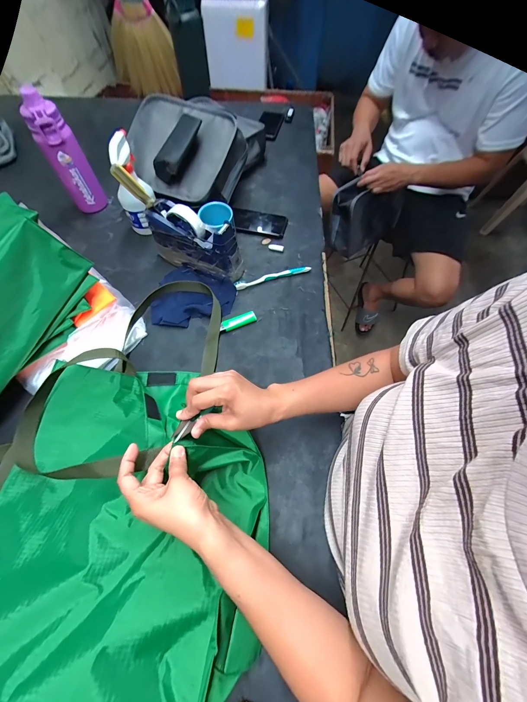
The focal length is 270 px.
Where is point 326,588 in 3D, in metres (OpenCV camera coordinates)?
(0.081, 0.307, 0.352)

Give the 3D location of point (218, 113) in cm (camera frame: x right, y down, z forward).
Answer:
(-10.4, -55.0, 63.0)

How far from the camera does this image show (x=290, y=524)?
39.1 centimetres

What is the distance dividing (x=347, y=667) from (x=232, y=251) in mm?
590

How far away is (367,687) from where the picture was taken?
0.770 ft

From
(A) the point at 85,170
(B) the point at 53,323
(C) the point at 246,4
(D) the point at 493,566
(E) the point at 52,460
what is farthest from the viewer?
(C) the point at 246,4

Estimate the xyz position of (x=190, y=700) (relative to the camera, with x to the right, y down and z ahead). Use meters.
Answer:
(-0.071, 0.341, 0.265)

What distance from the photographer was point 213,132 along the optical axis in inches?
25.05

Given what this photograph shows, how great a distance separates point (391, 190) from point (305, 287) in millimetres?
550

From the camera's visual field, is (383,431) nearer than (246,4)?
Yes

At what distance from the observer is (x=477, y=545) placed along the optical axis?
159mm

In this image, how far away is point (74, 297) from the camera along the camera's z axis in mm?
491

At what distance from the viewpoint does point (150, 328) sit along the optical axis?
21.58 inches

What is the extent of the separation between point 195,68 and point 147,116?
0.300 metres

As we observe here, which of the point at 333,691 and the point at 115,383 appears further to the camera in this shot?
the point at 115,383

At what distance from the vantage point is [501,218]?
1.734 metres

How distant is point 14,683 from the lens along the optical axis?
252mm

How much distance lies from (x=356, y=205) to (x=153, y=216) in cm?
66.6

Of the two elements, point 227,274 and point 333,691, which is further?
point 227,274

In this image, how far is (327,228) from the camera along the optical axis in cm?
96.5

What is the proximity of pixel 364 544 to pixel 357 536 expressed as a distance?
11 millimetres

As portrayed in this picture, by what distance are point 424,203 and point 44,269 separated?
1165mm

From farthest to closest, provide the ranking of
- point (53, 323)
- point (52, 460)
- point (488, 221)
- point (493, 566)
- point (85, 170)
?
point (488, 221) → point (85, 170) → point (53, 323) → point (52, 460) → point (493, 566)
